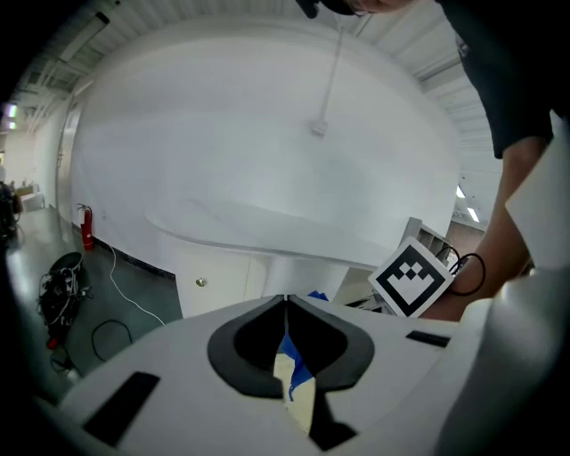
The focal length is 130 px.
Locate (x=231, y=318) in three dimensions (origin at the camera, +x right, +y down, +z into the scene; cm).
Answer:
(-3.1, 5.3, 6.9)

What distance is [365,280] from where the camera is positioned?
493 millimetres

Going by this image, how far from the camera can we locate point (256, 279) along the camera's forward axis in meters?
0.449

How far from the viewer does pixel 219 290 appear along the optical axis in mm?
373

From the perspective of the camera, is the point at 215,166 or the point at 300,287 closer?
the point at 215,166

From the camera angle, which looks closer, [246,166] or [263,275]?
[263,275]

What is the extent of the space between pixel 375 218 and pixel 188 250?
3.588ft

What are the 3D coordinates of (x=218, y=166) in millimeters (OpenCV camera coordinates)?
(-385, -376, 708)

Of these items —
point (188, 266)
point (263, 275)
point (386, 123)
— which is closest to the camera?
point (188, 266)

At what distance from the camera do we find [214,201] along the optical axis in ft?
2.499

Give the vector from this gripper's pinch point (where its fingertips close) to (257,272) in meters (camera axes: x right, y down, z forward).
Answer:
(-0.097, 0.092, 0.334)

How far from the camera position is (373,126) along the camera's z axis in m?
0.686

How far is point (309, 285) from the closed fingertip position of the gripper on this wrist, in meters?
0.976

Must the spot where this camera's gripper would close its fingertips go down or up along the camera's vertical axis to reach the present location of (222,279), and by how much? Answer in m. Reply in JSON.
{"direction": "down", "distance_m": 0.090}

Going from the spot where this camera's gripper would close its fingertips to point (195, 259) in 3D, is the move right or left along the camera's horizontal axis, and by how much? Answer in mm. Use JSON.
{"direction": "left", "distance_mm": 249}

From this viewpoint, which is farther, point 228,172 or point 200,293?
point 228,172

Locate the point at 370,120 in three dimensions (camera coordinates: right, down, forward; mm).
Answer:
(596, -754, 673)

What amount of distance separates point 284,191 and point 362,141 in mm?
627

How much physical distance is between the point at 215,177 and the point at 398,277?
884 millimetres

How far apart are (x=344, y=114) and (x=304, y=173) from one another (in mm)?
493

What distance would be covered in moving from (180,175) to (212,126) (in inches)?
14.23

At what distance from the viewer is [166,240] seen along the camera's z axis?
76.8cm

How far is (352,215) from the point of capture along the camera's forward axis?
2.812 feet

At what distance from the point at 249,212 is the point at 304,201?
338 millimetres

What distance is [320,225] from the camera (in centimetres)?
86.1

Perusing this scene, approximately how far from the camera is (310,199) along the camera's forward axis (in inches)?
31.87

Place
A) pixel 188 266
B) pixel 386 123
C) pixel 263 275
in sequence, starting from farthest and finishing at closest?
1. pixel 386 123
2. pixel 263 275
3. pixel 188 266
